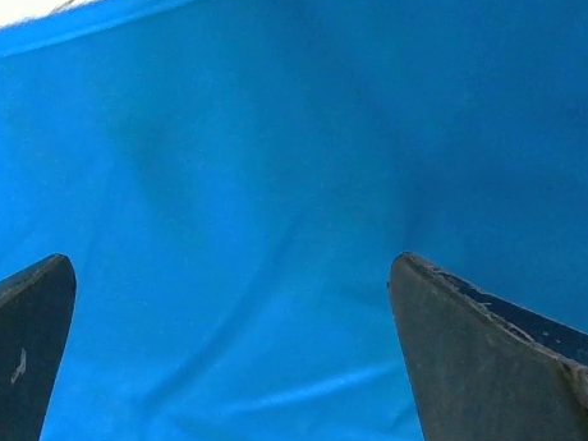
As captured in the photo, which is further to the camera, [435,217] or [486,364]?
[435,217]

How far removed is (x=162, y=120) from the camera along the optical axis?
0.169 m

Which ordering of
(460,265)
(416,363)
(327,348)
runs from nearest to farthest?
(416,363), (460,265), (327,348)

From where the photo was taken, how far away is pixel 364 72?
0.464 ft

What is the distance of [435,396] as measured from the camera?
121mm

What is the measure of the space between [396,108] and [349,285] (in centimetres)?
5.7

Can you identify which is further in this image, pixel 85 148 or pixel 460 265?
pixel 85 148

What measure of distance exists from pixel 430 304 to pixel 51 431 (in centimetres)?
23.2

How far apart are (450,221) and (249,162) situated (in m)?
0.059

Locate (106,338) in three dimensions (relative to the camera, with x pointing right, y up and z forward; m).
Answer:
(-0.078, -0.049, 0.224)

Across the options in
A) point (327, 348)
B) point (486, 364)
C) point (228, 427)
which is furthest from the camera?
point (228, 427)

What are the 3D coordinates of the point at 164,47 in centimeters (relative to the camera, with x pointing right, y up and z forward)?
(-3.8, 5.1, 15.8)

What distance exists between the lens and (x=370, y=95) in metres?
0.144

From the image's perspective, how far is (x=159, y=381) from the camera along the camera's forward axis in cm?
22.4

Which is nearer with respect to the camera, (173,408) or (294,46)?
(294,46)

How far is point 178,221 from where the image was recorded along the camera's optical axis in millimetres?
184

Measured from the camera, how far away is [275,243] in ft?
0.572

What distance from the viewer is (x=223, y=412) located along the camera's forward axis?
0.712 feet

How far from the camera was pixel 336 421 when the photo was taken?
7.75 inches

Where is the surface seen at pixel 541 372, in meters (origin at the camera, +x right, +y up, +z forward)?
(0.034, -0.021, 0.080)

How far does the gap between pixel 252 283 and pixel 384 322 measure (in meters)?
0.044

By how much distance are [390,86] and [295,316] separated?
0.081 m

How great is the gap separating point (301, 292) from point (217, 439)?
0.087 metres
